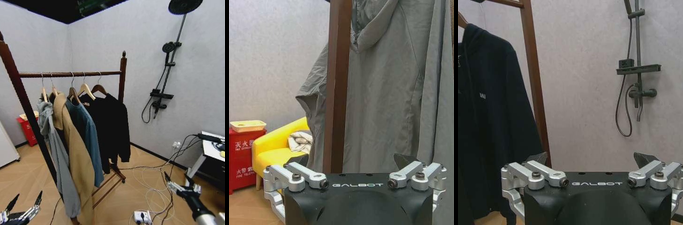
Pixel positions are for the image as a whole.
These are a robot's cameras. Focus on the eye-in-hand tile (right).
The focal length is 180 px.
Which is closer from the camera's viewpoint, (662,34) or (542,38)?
(662,34)

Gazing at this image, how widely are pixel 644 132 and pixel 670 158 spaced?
250mm

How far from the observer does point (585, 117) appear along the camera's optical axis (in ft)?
5.307

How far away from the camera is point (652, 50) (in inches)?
47.44

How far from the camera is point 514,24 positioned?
7.153 ft

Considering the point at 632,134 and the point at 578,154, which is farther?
the point at 578,154

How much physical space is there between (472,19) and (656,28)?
2.248 metres

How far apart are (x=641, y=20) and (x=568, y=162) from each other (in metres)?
1.364

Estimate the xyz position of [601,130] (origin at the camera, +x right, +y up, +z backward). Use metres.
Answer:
(0.265, -0.153, -1.542)

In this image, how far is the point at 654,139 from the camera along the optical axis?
129.1cm

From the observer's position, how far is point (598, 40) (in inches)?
56.04

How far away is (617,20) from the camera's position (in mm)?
1313

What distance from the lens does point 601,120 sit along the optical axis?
1.525 metres

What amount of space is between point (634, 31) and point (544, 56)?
875mm

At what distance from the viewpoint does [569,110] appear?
1.707 m

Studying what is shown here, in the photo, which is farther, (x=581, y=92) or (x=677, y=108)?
(x=581, y=92)

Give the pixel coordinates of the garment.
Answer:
[481,132]

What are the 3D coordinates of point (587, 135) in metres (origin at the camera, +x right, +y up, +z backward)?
(0.155, -0.203, -1.638)
